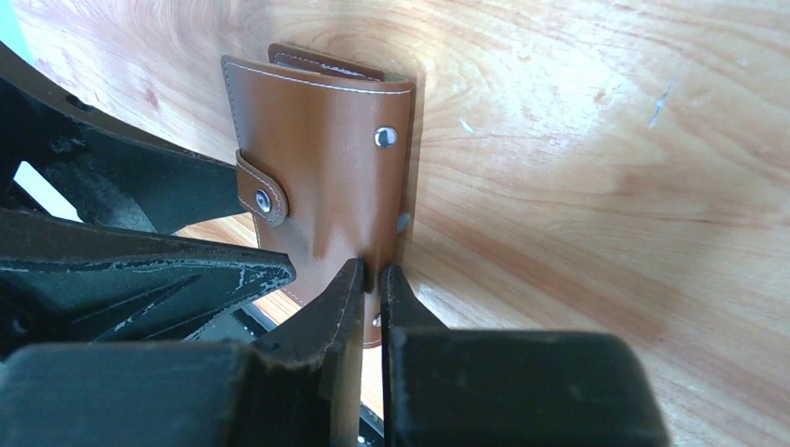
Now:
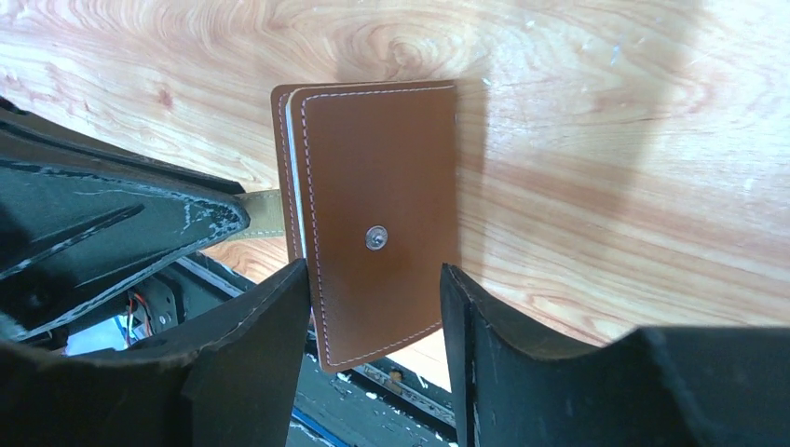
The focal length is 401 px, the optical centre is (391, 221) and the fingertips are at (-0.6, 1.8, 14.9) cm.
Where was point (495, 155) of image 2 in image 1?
[478, 225]
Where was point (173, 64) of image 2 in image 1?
[152, 61]
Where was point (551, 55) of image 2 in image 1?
[556, 101]
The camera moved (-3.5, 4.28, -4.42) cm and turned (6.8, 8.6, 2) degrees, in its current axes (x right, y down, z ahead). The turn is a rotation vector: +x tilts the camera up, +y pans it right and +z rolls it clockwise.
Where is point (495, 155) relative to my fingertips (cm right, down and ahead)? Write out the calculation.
In image 1: (478, 225)
Lens distortion: small
Corrected for the turn = (478, 225) rotated by (-6.8, -8.6, -2) degrees = (418, 270)
Parallax in y = 270 - 155 = 115 px
Pixels from centre = 270 - 221 = 49 px
Depth = (focal length × move down - pixels from centre × move ahead) / parallax = (401 × 4.28 - 49 × (-4.42)) / 115 = (1716.28 - (-216.58)) / 115 = 1932.86 / 115 = 16.8 cm
Right of the camera = (x - centre x) × depth / focal length = (495 - 391) × 16.8 / 401 = 4.4 cm
Down from the camera = (y - centre y) × depth / focal length = (155 - 221) × 16.8 / 401 = -2.8 cm
From the fingertips = (right, down, depth) - fingertips = (4.4, -2.8, 16.8) - (-0.6, 1.8, 14.9) = (5.0, -4.6, 1.9) cm
Would closing now pinch that exact spot? no
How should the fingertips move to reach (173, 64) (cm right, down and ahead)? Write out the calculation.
In image 1: (152, 61)
Lens distortion: small
Corrected for the turn = (152, 61) rotated by (-6.8, -8.6, -2) degrees = (69, 110)
Parallax in x = 69 - 173 = -104 px
Pixels from centre = 69 - 391 = -322 px
Depth = (focal length × move right - pixels from centre × move ahead) / parallax = (401 × (-3.5) - (-322) × (-4.42)) / (-104) = (-1403.5 - 1423.24) / (-104) = -2826.74 / (-104) = 27.2 cm
Right of the camera ≈ -15.0 cm
Down from the camera ≈ -10.7 cm
From the fingertips = (right, down, depth) - fingertips = (-15.0, -10.7, 27.2) - (-0.6, 1.8, 14.9) = (-14.4, -12.5, 12.3) cm
Would closing now pinch that exact spot? no
